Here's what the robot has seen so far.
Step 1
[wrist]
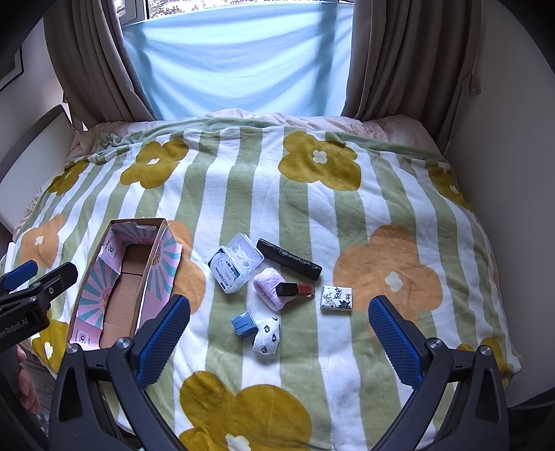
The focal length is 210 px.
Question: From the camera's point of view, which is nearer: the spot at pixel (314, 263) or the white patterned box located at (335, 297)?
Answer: That would be the white patterned box located at (335, 297).

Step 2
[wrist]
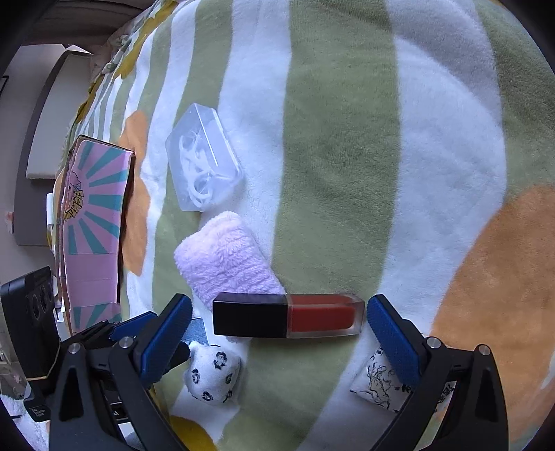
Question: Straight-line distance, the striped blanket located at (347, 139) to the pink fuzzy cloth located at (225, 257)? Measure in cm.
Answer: Around 9.6 cm, point to point.

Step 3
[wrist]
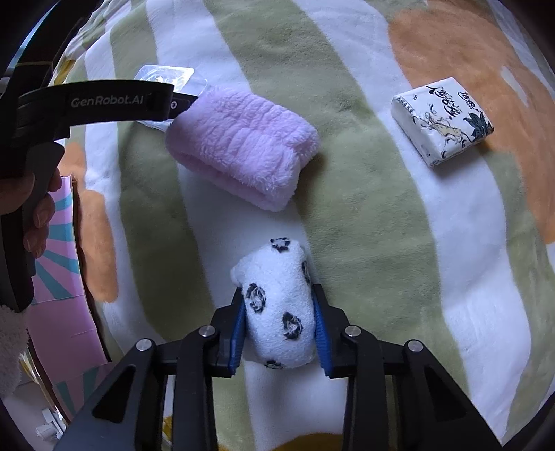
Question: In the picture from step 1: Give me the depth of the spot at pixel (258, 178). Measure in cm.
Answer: I'd say 51.0 cm.

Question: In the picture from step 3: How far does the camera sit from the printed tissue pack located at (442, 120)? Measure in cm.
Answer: 7.4 cm or so.

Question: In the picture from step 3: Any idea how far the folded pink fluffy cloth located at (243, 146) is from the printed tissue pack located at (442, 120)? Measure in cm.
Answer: Roughly 10.6 cm in a straight line.

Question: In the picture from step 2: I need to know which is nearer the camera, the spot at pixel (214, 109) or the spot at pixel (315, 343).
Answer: It's the spot at pixel (315, 343).

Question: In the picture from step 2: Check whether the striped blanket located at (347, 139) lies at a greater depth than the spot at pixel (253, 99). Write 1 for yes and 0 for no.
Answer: 0

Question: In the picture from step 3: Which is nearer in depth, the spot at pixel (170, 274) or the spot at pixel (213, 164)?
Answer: That's the spot at pixel (213, 164).

